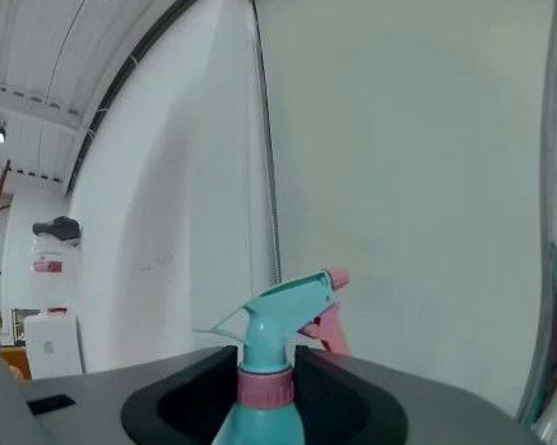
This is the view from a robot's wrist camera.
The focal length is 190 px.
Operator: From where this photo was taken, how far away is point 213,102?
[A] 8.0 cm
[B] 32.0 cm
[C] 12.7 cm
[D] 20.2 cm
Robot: B
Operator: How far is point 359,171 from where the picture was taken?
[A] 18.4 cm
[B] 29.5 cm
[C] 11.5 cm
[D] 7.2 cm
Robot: B
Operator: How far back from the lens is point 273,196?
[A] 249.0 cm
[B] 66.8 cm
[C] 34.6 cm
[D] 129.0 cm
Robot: C
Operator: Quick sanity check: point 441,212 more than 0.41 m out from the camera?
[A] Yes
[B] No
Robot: B
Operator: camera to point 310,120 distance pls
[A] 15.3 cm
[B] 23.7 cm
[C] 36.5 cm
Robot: C
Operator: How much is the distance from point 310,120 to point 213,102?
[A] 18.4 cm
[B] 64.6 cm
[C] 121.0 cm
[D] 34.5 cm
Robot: A
